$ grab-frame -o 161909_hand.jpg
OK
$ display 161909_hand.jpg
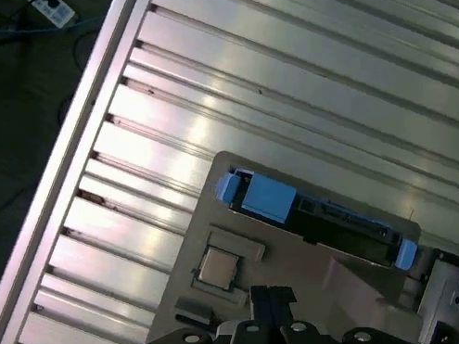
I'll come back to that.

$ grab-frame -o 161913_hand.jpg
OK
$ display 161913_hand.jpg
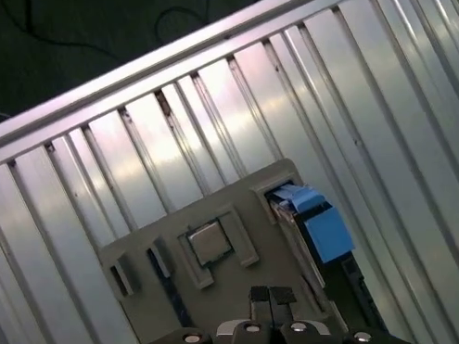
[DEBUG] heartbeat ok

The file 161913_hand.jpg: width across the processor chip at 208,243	1.3 inches
